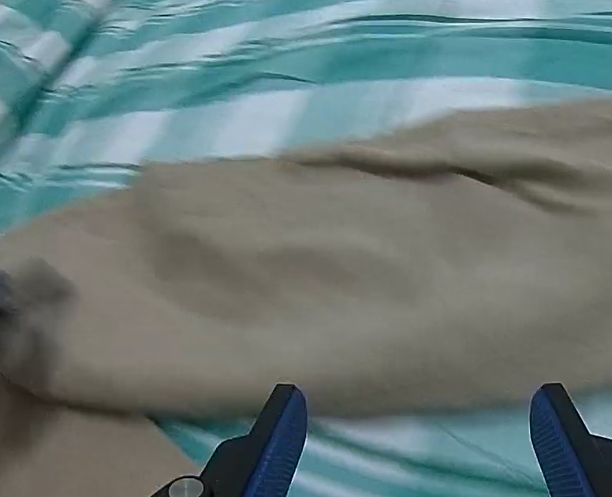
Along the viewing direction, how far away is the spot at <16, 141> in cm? around 70 centimetres
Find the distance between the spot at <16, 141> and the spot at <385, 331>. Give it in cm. around 75 centimetres
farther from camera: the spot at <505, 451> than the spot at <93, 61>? no
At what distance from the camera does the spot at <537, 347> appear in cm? around 18 centimetres
